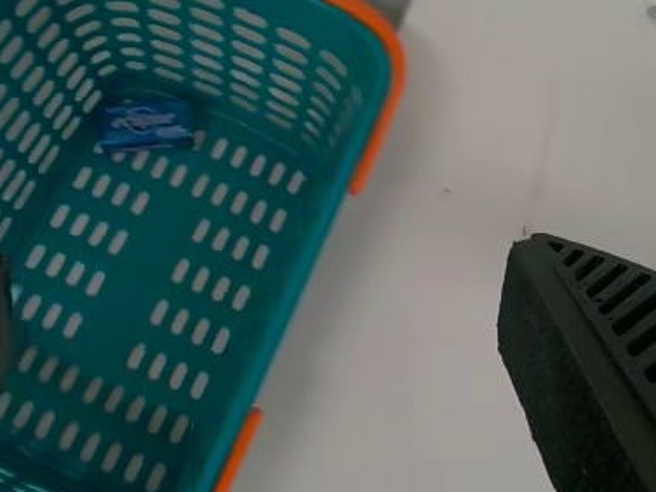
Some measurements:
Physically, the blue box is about 8.3 cm in length.
